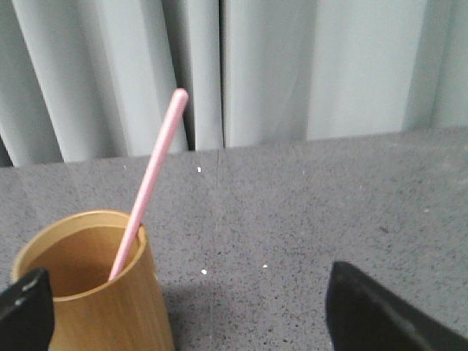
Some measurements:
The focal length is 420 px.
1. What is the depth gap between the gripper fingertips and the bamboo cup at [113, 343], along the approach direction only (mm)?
Around 105 mm to go.
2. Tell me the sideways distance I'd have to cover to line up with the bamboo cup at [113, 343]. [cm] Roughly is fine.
Should be 5 cm left.
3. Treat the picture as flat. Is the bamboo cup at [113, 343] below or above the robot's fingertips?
In the picture, the bamboo cup at [113, 343] is below the robot's fingertips.
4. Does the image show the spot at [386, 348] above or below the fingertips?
The spot at [386, 348] appears below the fingertips in the image.
